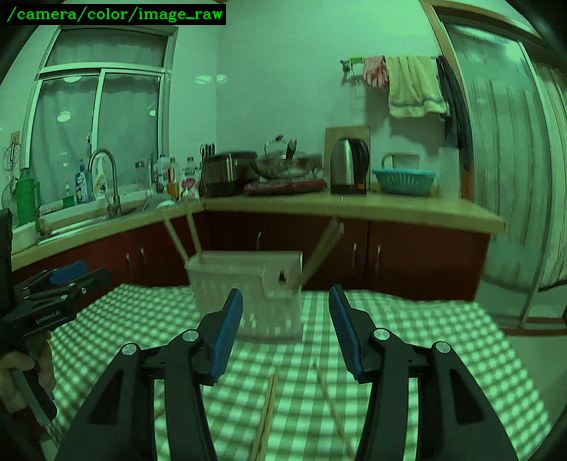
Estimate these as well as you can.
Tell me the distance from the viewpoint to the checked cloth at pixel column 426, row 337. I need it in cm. 30.4 centimetres
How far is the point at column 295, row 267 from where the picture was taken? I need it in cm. 34.7 centimetres
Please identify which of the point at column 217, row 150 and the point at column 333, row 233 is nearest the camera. the point at column 333, row 233
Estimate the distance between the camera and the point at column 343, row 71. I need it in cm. 93.9 centimetres
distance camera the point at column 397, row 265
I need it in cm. 56.6 centimetres
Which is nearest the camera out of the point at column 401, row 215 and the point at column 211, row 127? the point at column 401, row 215
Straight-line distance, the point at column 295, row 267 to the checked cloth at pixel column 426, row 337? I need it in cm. 27.7 centimetres
